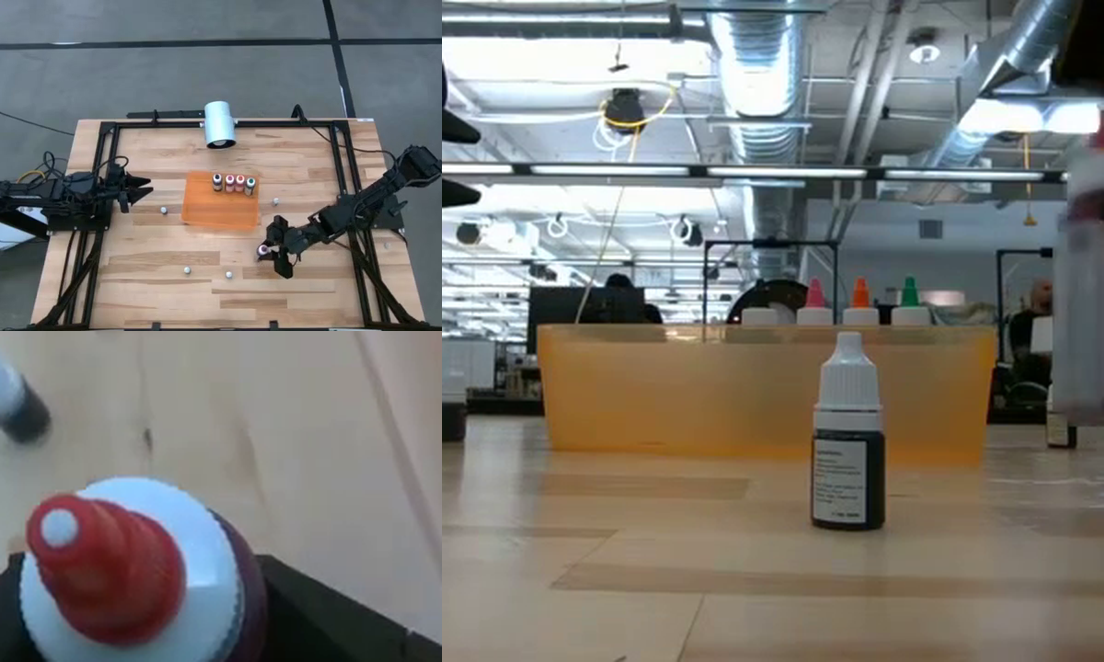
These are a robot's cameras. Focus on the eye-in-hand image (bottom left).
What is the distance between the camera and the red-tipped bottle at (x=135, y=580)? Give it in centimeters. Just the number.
7
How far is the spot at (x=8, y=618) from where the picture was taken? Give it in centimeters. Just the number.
8
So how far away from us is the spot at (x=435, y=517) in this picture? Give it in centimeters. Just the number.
19
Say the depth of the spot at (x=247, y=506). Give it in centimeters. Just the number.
20
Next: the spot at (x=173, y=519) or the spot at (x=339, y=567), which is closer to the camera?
spot at (x=173, y=519)
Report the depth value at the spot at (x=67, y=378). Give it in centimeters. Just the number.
23
